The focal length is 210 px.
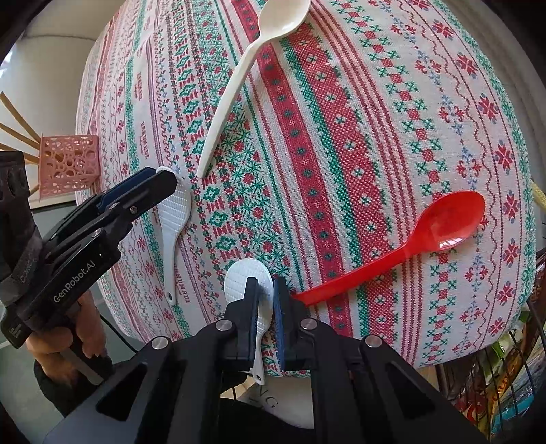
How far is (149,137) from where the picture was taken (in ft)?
0.523

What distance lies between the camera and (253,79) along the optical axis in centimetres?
10.8

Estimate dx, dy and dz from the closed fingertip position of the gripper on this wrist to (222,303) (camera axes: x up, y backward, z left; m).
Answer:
(-0.022, -0.031, 0.037)

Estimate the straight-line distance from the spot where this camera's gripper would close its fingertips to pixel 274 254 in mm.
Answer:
22

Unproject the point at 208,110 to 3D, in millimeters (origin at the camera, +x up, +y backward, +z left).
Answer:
(84, -125, 40)

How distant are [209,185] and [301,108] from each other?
7.9 cm

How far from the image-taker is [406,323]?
99mm

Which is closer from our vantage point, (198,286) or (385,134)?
(385,134)

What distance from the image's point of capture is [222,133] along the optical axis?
12.6 centimetres

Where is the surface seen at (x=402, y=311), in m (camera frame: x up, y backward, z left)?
(-0.049, -0.100, -0.082)

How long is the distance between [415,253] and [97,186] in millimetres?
370

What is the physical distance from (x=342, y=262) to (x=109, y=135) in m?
0.300

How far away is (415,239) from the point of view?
3.45 inches

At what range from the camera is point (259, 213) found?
0.421 feet

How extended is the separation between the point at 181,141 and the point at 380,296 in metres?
0.175

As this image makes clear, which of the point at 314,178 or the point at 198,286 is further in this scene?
the point at 198,286

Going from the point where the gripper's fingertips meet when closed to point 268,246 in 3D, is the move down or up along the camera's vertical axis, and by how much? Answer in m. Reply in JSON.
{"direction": "up", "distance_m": 0.027}

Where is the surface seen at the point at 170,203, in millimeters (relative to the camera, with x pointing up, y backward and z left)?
(23, -159, 79)

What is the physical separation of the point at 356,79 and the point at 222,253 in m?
0.142

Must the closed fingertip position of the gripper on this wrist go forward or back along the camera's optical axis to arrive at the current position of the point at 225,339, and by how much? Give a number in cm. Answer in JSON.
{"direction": "back", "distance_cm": 5.7}

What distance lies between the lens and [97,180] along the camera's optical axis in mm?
232

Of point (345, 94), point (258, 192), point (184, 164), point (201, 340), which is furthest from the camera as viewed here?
point (184, 164)

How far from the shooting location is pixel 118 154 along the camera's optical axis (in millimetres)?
189

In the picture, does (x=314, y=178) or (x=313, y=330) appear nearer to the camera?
(x=313, y=330)

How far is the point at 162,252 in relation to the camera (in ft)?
0.594

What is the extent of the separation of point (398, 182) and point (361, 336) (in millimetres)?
97

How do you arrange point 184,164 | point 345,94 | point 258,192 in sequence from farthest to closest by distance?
point 184,164
point 258,192
point 345,94
